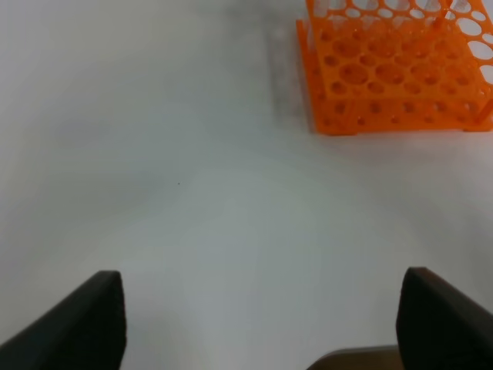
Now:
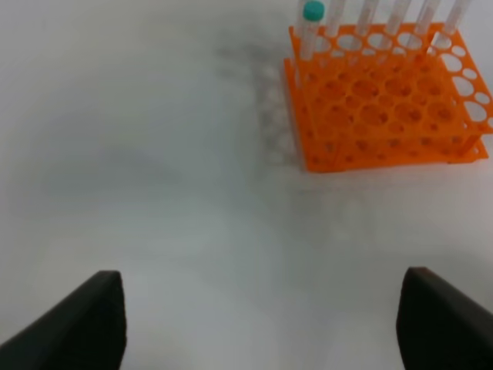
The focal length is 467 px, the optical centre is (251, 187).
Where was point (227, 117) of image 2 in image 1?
[235, 77]
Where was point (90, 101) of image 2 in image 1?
[94, 55]
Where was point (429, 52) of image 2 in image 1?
[448, 16]
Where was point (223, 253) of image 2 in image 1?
[227, 212]
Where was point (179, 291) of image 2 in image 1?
[180, 247]
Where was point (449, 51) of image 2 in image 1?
[468, 15]
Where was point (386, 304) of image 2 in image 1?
[396, 269]
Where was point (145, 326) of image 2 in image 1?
[144, 280]
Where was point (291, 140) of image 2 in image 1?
[301, 103]
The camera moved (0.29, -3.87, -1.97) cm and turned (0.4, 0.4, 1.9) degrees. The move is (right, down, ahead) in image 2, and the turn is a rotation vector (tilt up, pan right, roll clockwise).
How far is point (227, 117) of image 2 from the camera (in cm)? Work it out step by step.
Match in image 1: (235, 77)
Lens distortion: small
Corrected for the turn = (235, 77) rotated by (-0.4, -0.4, -1.9) degrees = (228, 81)
Parallax in y = 81 − 117 = -36 px
Pixels from centre = 81 − 187 = -106 px
Depth = (focal length × move down − pixels from centre × move ahead) / parallax = (467 × (-3.87) − (-106) × (-1.97)) / (-36) = (-1807.29 − 208.82) / (-36) = -2016.11 / (-36) = 56.0 cm
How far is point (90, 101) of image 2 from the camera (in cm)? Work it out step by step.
Match in image 1: (94, 55)
Lens distortion: small
Corrected for the turn = (94, 55) rotated by (-0.4, -0.4, -1.9) degrees = (86, 64)
Parallax in y = 64 − 101 = -37 px
Pixels from centre = 64 − 187 = -123 px
Depth = (focal length × move down − pixels from centre × move ahead) / parallax = (467 × (-3.87) − (-123) × (-1.97)) / (-37) = (-1807.29 − 242.31) / (-37) = -2049.6 / (-37) = 55.4 cm
